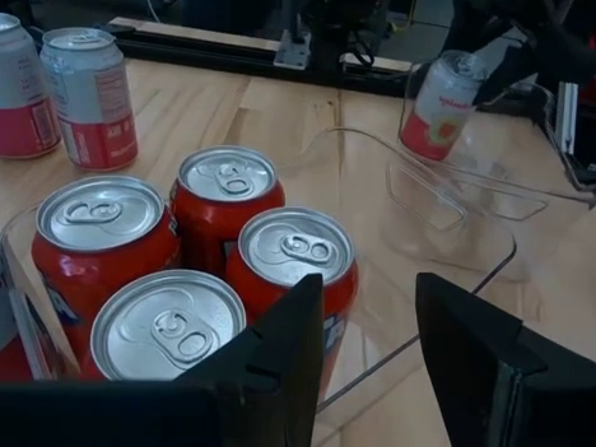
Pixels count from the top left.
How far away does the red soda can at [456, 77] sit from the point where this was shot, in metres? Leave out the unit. 0.429
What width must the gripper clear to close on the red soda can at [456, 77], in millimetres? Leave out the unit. 61
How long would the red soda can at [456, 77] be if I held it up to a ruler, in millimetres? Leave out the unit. 122
